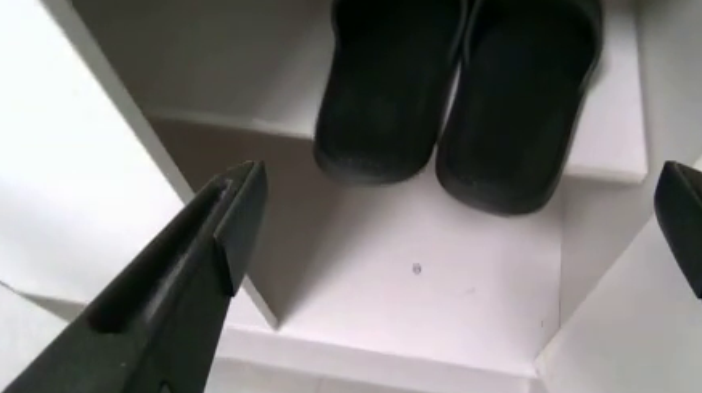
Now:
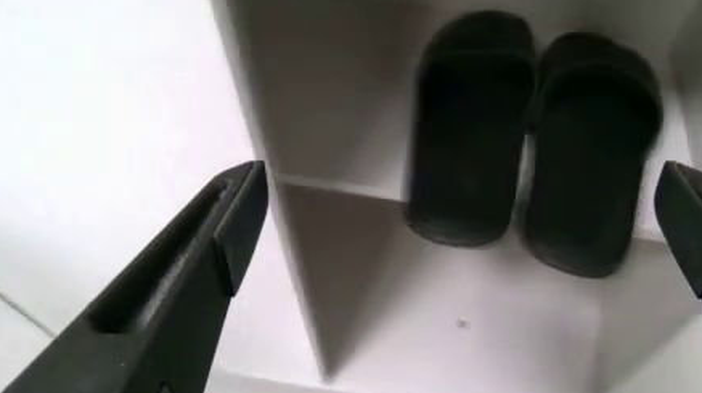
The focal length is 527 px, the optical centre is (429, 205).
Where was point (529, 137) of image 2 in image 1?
[459, 66]
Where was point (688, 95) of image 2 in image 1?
[643, 17]
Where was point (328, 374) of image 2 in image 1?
[279, 321]
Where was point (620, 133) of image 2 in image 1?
[555, 59]
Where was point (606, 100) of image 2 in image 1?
[540, 22]
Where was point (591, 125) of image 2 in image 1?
[523, 51]
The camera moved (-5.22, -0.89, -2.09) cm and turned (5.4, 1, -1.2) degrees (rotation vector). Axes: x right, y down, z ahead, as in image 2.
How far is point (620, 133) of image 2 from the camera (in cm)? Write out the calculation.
Match in image 1: (555, 59)
Lens distortion: small
Without the rotation = (555, 59) rotated by (-5.4, -1, 1.2) degrees = (545, 114)
Parallax in x = 545 − 620 = -75 px
Pixels from centre = 545 − 429 = 116 px
Depth = (focal length × move right − pixels from centre × move ahead) ÷ parallax = (527 × (-5.22) − 116 × (-2.09)) ÷ (-75) = (-2750.94 − (-242.44)) ÷ (-75) = -2508.5 ÷ (-75) = 33.4 cm
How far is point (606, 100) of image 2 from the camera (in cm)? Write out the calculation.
Match in image 1: (540, 22)
Lens distortion: small
Without the rotation = (540, 22) rotated by (-5.4, -1, 1.2) degrees = (531, 79)
Parallax in x = 531 − 606 = -75 px
Pixels from centre = 531 − 429 = 102 px
Depth = (focal length × move right − pixels from centre × move ahead) ÷ parallax = (527 × (-5.22) − 102 × (-2.09)) ÷ (-75) = (-2750.94 − (-213.18)) ÷ (-75) = -2537.76 ÷ (-75) = 33.8 cm
